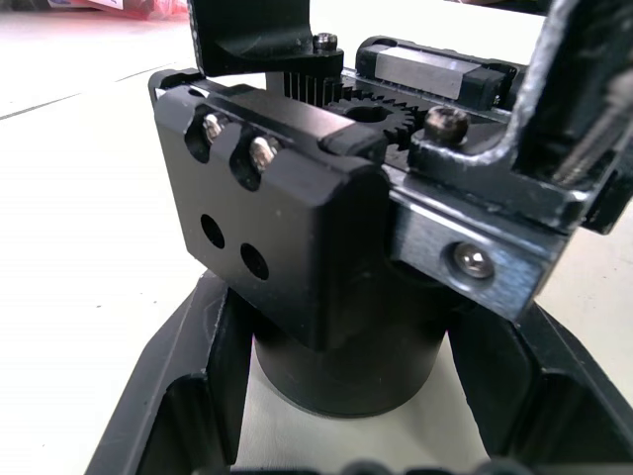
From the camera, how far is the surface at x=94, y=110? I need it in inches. roughly 8.1 inches
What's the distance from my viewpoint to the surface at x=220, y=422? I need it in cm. roughly 6.2 centimeters
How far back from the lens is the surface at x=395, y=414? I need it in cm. roughly 9.0 centimeters
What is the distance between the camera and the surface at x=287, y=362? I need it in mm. roughly 78 millimeters
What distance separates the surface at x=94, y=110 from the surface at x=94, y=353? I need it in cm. roughly 15.8 centimeters
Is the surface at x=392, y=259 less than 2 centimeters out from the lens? no
